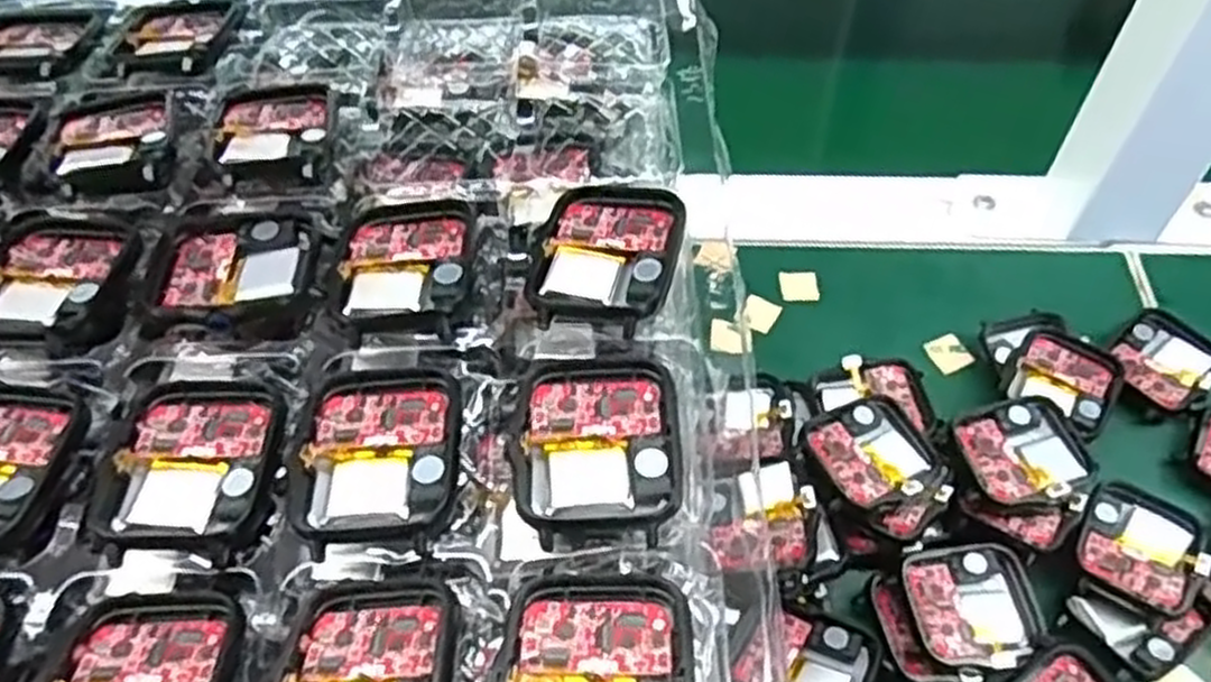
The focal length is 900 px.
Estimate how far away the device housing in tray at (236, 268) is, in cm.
24.1
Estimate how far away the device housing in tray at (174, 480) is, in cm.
21.2
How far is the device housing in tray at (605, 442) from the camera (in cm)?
20.8
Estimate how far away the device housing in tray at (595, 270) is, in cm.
23.9
